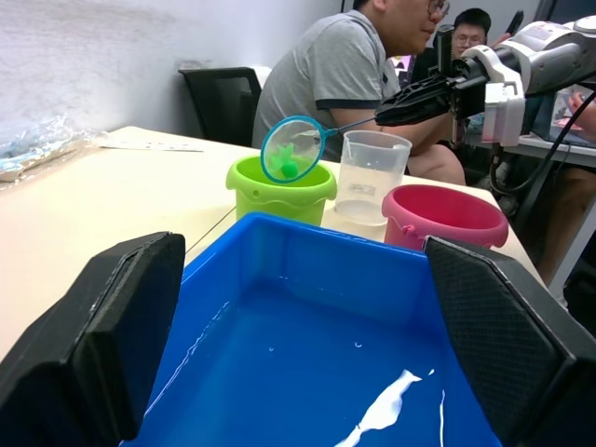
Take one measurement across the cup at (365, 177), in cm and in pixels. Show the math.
True size ≈ 8.4 cm
Endpoints: (340, 173), (399, 183)
Size in the image = √((399 - 340)² + (183 - 173)²) = 60 px
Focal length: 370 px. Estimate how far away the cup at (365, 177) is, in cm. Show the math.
Depth = focal length × true size / size in the image = 370 × 8.4 / 60 = 51.8 cm
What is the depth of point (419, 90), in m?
0.363
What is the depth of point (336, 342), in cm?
29.0
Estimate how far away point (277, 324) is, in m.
0.306
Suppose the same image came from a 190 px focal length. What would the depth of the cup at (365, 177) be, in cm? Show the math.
Depth = focal length × true size / size in the image = 190 × 8.4 / 60 = 26.6 cm
